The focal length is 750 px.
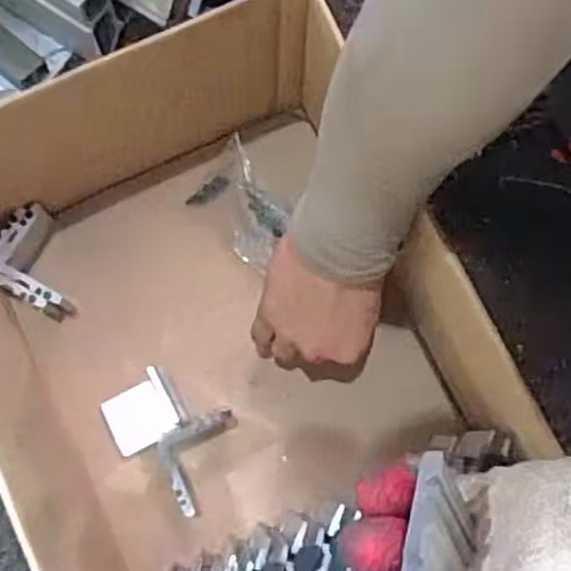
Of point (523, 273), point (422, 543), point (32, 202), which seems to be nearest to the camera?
point (422, 543)

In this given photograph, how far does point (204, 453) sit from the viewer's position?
1.938ft

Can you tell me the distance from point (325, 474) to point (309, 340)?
135mm

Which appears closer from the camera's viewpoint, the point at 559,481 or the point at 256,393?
the point at 559,481

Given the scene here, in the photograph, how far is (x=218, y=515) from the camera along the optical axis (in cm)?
58.0

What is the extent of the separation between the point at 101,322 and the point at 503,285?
0.34 m

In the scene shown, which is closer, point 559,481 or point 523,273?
point 559,481

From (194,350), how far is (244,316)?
0.05 meters

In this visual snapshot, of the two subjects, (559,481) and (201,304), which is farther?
(201,304)

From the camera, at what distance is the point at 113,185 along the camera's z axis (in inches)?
24.64

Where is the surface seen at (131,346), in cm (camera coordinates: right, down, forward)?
(-12.7, 5.0, 61.0)

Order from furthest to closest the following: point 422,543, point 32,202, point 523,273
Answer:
point 523,273
point 32,202
point 422,543

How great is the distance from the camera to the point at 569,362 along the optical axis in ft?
2.08

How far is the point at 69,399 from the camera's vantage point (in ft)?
1.94

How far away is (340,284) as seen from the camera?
48.8cm

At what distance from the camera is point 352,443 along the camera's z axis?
1.956ft

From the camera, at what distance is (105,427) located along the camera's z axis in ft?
1.94

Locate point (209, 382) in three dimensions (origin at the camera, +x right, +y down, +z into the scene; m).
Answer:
(-0.061, 0.078, 0.596)

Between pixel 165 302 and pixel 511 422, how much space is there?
0.30m

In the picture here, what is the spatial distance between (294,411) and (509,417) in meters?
0.20

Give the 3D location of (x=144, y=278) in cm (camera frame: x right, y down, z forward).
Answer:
(-11.8, -0.5, 62.5)

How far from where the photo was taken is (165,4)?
0.60 m

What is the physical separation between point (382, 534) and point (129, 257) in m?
0.44
